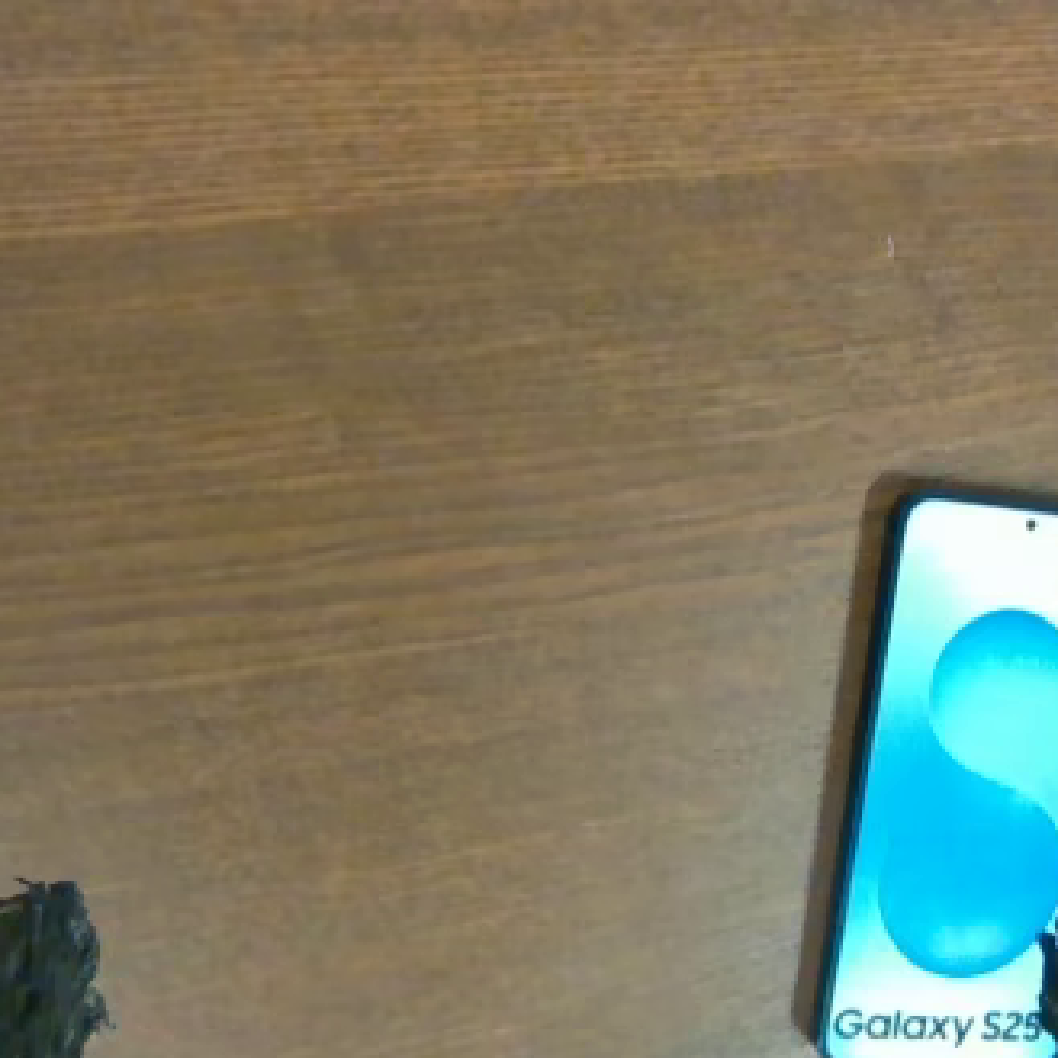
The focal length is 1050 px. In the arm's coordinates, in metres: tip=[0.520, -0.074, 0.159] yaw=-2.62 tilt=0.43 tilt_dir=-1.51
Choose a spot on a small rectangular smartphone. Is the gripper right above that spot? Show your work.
Small rectangular smartphone: pixel (1011, 593)
Spot straight below the gripper: (446, 667)
Error right in the image ≈ 0.149 m
Error up in the image ≈ 0.019 m
Image right, in the arm's axes = (cos(yaw), sin(yaw)) = (cos(-2.62), sin(-2.62)) = (-0.867, -0.498)
Image up, in the arm's axes = (-sin(yaw), cos(yaw)) = (0.498, -0.867)
Move = error right × image right + error up × image up = 0.149 × (-0.867, -0.498) + 0.019 × (0.498, -0.867) = (-0.120, -0.091) m
Target = tip + move = (0.520, -0.074) + (-0.120, -0.091) = (0.400, -0.165) m
Length of the move = √((-0.120)² + (-0.091)²) = 0.151 m
Lined up (within 0.02 m)? 0.151 ≥ 0.02, so no
